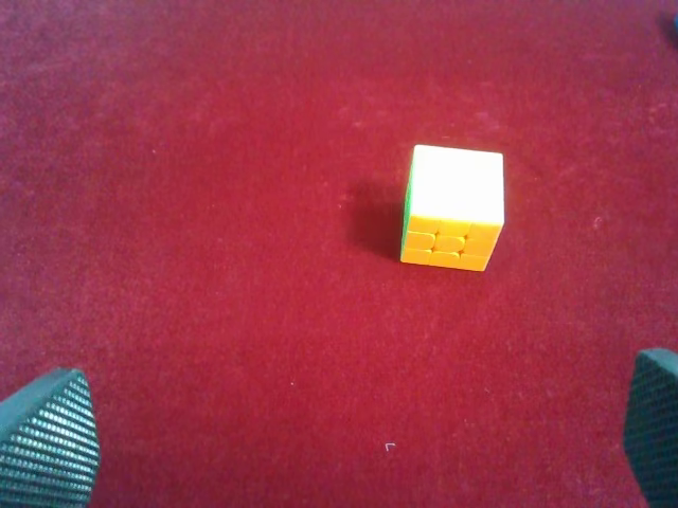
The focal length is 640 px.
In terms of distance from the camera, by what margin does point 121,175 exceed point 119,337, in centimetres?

6.9 cm

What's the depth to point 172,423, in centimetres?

36.4 cm

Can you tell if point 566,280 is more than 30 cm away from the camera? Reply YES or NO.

YES

